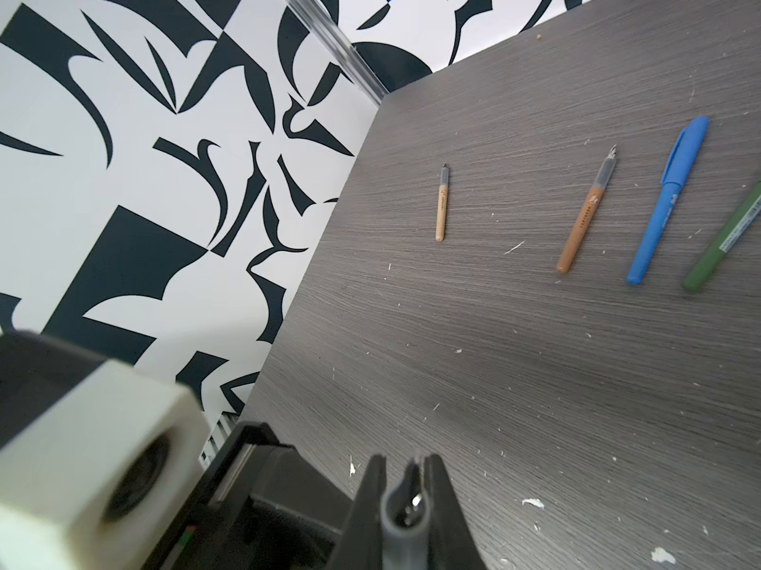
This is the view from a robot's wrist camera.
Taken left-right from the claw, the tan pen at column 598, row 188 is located 180 mm to the right.
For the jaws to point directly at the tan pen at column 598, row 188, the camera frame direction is up.
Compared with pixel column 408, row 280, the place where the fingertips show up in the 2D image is lower.
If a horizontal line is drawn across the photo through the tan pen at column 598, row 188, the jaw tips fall below it.
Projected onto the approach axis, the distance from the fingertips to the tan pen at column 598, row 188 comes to 235 mm.
